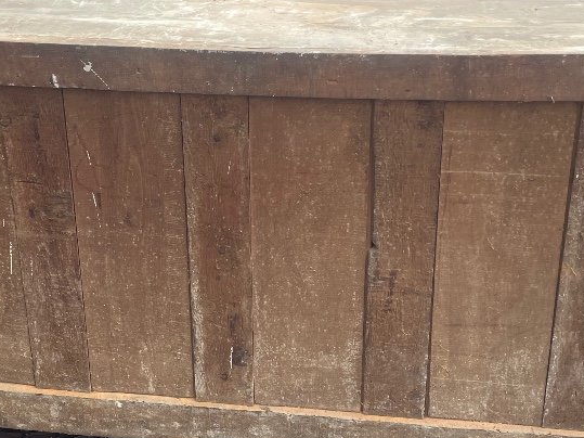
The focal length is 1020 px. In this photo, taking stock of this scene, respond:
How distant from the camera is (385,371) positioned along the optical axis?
2.59 meters

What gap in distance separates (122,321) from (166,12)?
81cm

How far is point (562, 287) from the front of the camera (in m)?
2.43

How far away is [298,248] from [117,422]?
72 cm

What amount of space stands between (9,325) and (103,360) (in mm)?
265

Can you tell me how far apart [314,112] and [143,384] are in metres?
0.89

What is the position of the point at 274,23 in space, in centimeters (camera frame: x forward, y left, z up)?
(251, 4, 48)

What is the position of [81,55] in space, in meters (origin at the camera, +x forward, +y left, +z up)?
(2.31, 0.48, 0.37)

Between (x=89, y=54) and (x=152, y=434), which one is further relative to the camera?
(x=152, y=434)

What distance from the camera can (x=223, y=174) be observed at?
2.41 metres

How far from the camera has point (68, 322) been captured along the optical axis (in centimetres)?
265

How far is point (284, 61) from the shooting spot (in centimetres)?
227

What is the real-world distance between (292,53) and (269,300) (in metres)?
0.64

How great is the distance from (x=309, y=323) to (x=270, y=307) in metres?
0.11

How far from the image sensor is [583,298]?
2445 millimetres

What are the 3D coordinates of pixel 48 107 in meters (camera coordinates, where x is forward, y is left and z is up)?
(2.40, 0.58, 0.26)

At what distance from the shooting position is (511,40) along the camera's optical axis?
7.64ft

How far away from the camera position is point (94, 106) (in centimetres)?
238

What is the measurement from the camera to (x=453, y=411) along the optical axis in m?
2.61
